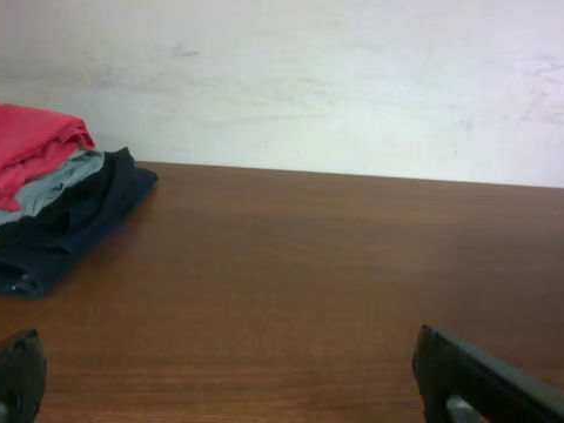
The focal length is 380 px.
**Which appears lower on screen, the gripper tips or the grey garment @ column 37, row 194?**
the gripper tips

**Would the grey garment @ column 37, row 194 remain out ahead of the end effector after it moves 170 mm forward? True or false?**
true

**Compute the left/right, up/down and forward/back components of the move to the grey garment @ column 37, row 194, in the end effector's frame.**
204 mm to the left, then 85 mm down, then 292 mm forward

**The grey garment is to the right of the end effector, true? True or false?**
false

